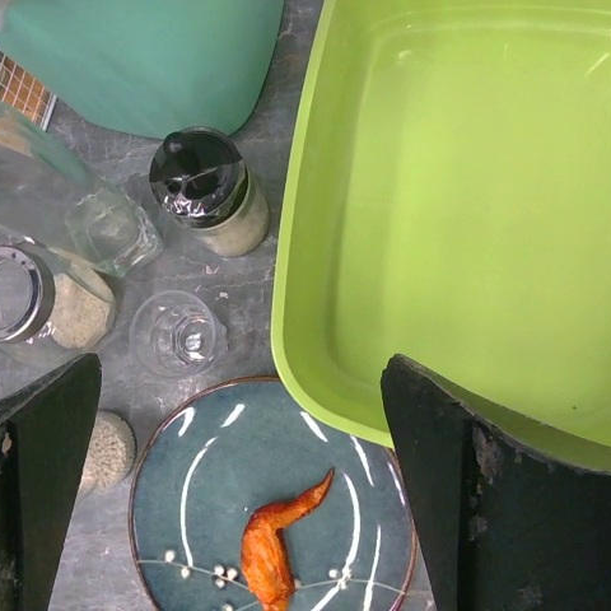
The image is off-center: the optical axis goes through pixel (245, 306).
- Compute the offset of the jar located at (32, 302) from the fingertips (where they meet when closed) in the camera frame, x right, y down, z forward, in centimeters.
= (-14.3, -2.1, 18.8)
